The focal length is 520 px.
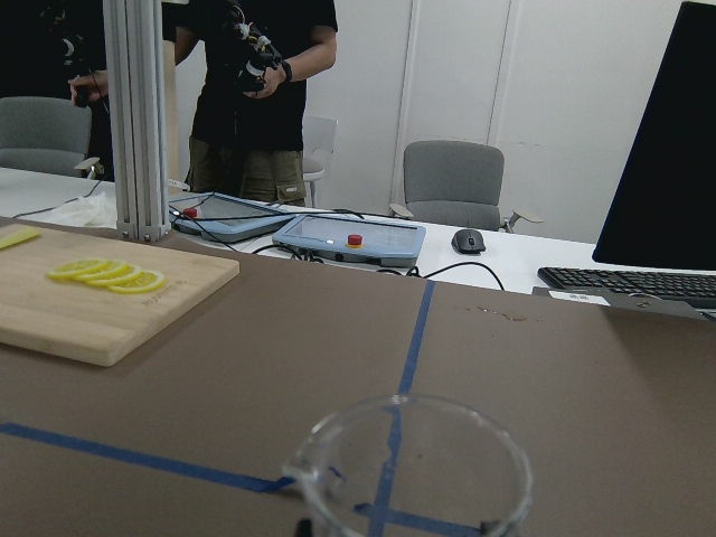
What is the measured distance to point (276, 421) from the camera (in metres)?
0.38

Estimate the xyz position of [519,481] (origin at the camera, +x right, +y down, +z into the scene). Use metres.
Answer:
(0.103, 0.139, 0.333)

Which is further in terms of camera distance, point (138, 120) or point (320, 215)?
point (320, 215)

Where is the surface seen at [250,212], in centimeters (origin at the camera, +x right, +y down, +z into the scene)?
(-25.0, -12.6, 118.5)

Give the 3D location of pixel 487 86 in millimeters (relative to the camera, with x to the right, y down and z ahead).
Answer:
(582, -819, 2352)

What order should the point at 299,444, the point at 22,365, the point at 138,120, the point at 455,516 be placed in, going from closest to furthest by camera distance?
the point at 455,516, the point at 299,444, the point at 22,365, the point at 138,120

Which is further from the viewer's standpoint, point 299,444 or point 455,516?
point 299,444

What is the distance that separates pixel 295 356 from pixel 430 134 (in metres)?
2.17

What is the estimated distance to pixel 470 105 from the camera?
239.4cm

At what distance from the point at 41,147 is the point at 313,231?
2.15 metres

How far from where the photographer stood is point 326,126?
7.346 ft

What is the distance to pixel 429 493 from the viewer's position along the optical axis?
0.32m

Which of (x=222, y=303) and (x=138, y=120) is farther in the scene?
(x=138, y=120)

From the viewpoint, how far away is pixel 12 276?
527 millimetres

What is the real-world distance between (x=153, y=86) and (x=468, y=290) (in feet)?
1.52

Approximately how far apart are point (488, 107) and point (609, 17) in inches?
23.56

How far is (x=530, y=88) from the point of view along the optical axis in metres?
2.32

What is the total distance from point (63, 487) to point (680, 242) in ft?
2.37

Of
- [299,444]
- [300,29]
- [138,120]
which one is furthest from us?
[300,29]

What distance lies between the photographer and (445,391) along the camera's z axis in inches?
17.00

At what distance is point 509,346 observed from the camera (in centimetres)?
51.8

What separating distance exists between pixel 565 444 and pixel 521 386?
75mm

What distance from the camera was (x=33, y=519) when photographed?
0.912 ft
